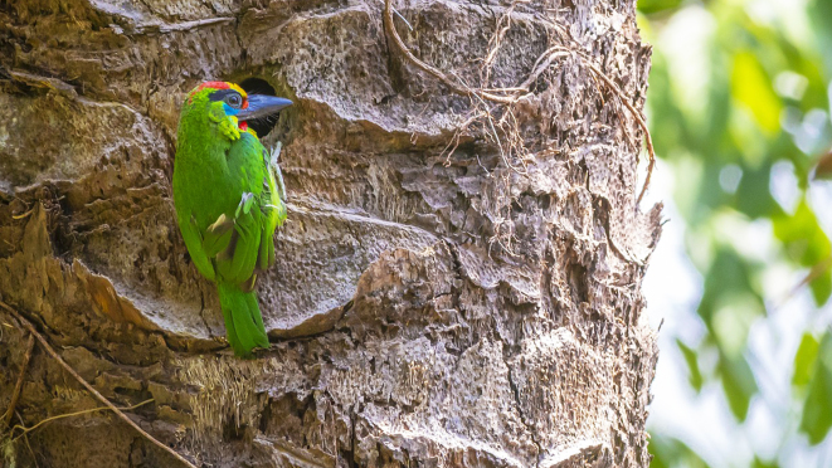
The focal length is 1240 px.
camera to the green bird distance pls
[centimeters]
85.8 cm

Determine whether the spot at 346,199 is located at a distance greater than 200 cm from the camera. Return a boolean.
false

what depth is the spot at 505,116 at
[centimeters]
90.9 cm

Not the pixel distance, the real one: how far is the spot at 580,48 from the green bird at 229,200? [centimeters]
29.1 cm

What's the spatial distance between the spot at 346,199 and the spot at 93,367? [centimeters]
20.9 cm

